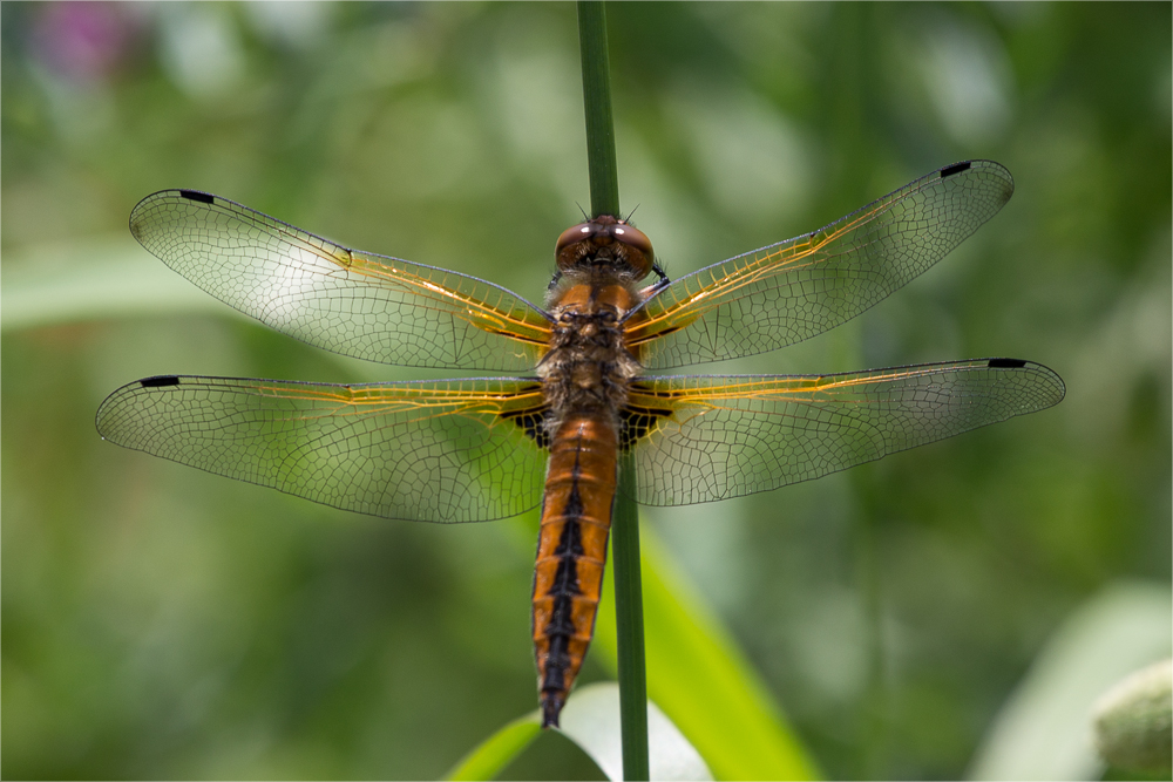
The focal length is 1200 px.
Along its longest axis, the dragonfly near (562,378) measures 72 mm.
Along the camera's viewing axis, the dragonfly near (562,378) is 88 mm out.
